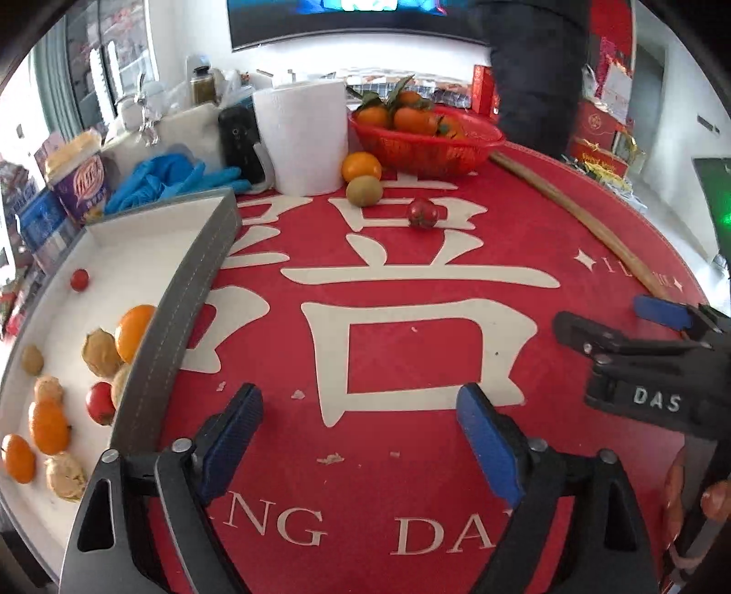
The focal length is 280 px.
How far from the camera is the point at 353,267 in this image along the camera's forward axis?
0.560 ft

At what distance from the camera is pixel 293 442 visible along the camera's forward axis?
0.356 ft

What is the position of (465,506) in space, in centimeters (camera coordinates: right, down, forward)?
(4.4, 7.9, 8.8)

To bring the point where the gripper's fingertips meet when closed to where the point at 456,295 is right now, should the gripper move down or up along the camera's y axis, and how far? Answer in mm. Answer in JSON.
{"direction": "up", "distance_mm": 44}

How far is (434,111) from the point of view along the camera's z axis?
11.15 inches

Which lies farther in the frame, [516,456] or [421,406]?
[421,406]

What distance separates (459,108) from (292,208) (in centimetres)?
148.3

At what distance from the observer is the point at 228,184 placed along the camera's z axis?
223mm

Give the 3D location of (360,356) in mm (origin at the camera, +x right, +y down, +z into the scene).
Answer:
(1, 21, 133)

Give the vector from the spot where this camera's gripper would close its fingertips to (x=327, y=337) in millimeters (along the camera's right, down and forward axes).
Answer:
(-15, -22, 10)

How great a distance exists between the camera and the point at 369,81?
1079 mm

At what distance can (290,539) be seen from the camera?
8.2cm

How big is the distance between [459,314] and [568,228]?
0.17 m

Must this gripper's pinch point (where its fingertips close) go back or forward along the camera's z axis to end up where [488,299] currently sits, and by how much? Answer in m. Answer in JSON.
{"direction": "forward", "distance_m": 0.022}

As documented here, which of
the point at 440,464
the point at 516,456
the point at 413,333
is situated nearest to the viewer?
the point at 516,456

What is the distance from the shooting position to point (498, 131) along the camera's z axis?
9.00 inches

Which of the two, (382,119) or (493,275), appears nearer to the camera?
(493,275)

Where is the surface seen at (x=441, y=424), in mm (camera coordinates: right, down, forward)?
(36, 49, 111)

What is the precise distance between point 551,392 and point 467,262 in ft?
0.32

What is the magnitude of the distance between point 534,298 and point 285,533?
0.18m

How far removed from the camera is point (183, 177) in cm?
21.5

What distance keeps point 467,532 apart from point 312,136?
26.5cm

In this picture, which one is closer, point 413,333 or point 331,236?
point 413,333

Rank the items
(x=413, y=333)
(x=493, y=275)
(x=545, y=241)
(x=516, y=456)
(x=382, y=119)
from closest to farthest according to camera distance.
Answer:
(x=516, y=456), (x=413, y=333), (x=493, y=275), (x=545, y=241), (x=382, y=119)

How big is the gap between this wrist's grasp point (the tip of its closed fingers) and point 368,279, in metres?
0.06

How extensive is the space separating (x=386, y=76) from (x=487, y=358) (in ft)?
5.20

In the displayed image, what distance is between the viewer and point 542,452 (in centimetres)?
6.3
